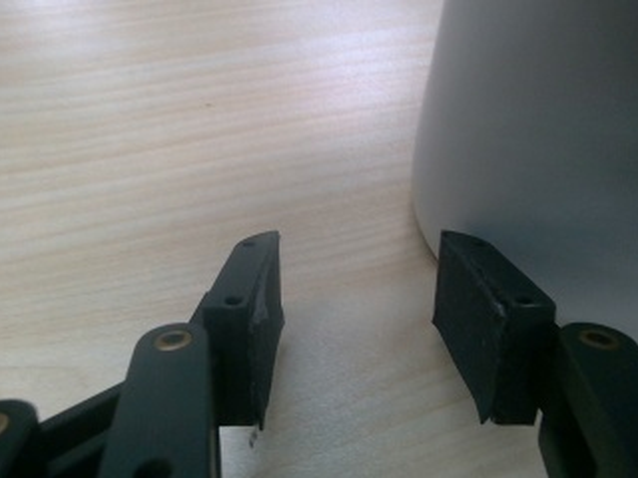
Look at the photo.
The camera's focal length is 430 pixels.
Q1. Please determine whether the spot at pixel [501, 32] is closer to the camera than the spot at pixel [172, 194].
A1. Yes.

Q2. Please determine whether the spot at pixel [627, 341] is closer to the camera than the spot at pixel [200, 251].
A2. Yes.

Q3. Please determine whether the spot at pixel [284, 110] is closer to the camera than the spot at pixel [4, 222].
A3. No.

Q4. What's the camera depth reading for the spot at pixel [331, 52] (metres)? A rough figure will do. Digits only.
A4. 0.19

